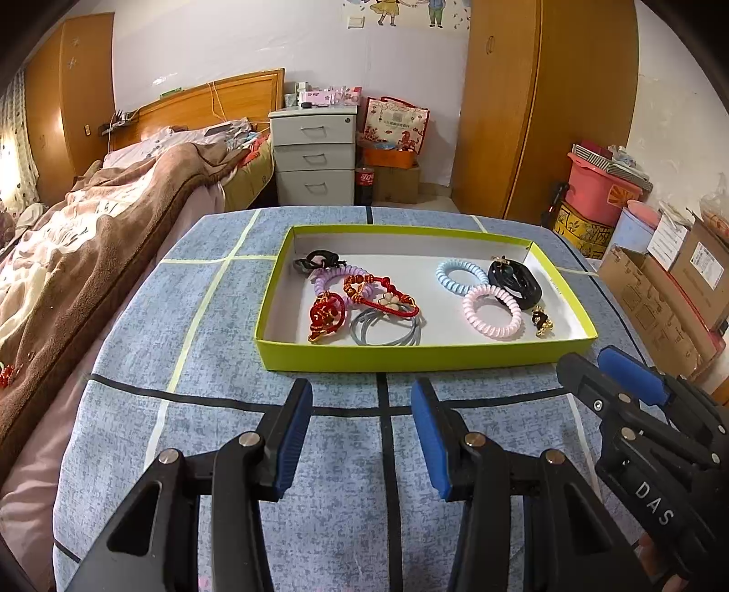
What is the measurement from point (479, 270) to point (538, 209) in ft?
3.120

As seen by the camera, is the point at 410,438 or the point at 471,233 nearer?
the point at 410,438

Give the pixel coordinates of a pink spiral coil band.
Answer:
(492, 312)

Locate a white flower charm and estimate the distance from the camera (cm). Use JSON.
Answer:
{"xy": [386, 299], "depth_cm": 21.7}

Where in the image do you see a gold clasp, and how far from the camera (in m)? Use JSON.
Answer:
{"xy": [502, 261], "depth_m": 0.256}

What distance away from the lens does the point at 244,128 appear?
115.2 centimetres

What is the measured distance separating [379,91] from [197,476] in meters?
1.769

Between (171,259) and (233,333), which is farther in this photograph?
(171,259)

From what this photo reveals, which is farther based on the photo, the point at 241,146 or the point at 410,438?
the point at 241,146

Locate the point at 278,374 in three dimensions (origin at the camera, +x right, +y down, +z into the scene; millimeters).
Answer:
(-57, 42, 186)

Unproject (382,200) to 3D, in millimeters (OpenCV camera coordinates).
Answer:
(131, -654, 1529)

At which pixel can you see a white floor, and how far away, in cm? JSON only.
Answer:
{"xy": [444, 323], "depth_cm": 22.3}

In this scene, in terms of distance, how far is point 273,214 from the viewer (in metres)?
0.349

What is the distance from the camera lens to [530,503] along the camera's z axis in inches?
2.24

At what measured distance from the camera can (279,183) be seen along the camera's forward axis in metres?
1.208

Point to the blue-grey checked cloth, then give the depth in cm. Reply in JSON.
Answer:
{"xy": [218, 432], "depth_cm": 15.1}

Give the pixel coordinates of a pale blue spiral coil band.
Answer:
[460, 275]

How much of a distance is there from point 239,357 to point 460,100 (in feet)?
5.867

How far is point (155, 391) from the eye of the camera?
16.3 centimetres

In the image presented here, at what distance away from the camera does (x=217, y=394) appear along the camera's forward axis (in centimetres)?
16.9

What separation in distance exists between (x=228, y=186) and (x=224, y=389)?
0.894 meters

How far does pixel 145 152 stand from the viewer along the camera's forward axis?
3.413ft

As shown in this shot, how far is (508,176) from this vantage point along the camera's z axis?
0.864 metres
